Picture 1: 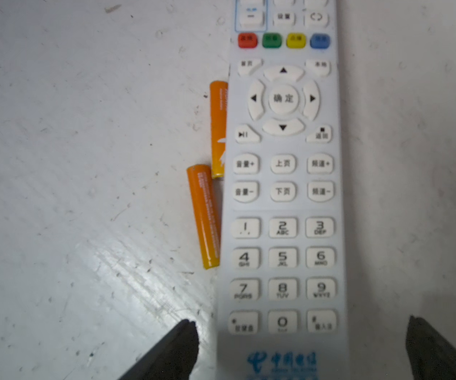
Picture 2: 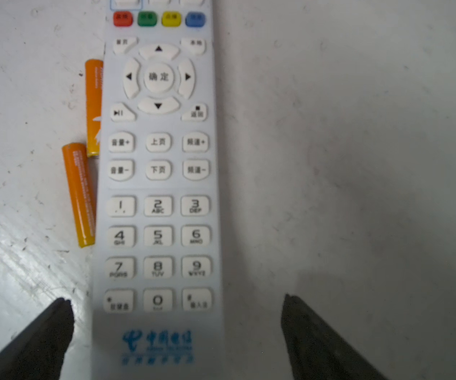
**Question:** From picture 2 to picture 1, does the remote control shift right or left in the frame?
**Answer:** right

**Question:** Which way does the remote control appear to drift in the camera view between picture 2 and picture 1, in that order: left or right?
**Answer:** right

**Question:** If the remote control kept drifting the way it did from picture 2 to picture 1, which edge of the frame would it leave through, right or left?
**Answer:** right

